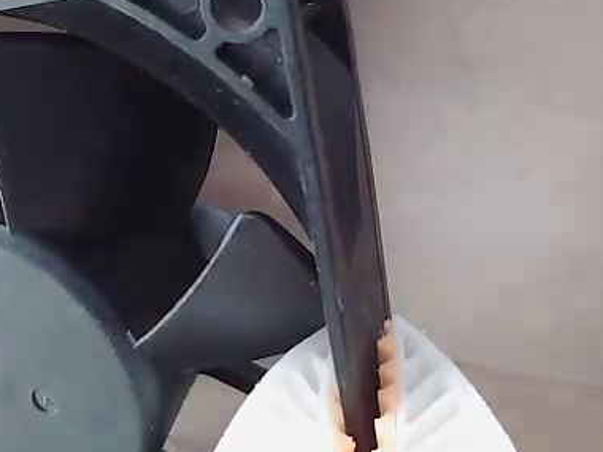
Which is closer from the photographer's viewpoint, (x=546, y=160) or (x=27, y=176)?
(x=27, y=176)

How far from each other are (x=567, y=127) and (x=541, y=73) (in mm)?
15

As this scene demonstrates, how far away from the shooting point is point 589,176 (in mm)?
210

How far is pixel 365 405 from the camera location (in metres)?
0.124

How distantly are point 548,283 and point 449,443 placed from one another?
0.114 meters

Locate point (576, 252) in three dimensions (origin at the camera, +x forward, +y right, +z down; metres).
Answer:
(0.214, 0.070, 0.007)

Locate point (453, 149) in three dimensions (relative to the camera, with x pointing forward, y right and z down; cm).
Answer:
(22.2, 3.9, -2.0)

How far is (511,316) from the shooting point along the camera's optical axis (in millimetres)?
223

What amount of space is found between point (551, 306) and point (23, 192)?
14.4 cm

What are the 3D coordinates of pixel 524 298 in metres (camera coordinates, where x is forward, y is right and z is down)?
(0.221, 0.057, 0.019)

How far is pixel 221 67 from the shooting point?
10.8 centimetres

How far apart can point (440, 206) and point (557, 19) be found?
5.8 cm

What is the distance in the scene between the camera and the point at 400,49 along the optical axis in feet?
0.733

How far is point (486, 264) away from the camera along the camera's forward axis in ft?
0.733

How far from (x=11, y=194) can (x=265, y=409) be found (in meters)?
0.049

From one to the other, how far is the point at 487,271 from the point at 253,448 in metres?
0.122

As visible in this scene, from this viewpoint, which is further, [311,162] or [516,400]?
[516,400]

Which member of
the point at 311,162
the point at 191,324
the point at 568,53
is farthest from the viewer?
the point at 568,53

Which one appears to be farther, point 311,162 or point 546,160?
point 546,160

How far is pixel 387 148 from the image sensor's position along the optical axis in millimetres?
228

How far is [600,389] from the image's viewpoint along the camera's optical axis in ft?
0.710

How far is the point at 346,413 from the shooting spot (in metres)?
0.122

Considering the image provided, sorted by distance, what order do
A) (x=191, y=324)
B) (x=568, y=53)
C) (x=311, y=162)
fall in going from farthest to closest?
1. (x=568, y=53)
2. (x=191, y=324)
3. (x=311, y=162)
